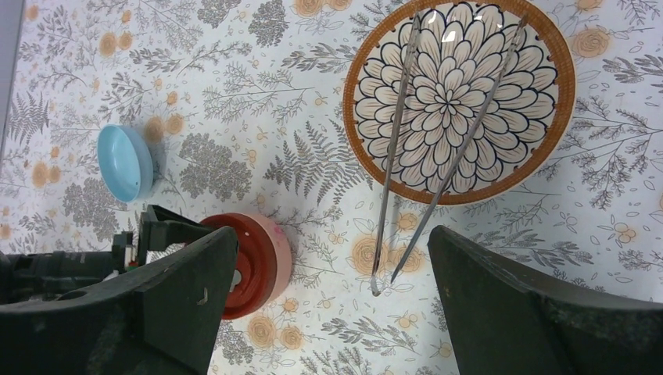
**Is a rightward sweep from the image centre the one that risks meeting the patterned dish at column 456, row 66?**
yes

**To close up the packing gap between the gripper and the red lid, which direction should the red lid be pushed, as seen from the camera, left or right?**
right

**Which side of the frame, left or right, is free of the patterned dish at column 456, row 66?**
left

